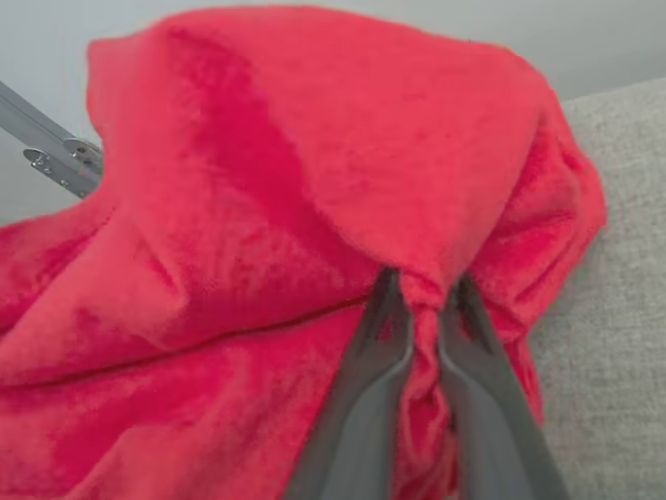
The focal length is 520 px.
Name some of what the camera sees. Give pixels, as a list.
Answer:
- red garment [278,151]

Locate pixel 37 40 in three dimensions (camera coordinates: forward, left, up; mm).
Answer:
(504, 270, 193)

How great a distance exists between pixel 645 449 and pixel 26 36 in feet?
1.897

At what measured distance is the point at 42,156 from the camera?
641 mm

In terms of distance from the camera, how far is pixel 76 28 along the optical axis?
482mm

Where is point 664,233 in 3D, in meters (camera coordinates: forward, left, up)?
(0.114, -0.079, 0.004)

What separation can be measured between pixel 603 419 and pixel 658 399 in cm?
1.1

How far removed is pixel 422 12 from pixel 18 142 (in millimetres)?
486

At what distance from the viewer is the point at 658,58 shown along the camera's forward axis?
371 millimetres

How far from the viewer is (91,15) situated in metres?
0.467

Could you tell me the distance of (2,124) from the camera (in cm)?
60.2

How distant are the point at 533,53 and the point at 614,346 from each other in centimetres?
36.8

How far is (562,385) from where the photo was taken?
0.106m

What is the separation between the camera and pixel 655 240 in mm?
114

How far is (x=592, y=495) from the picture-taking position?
9.3 cm
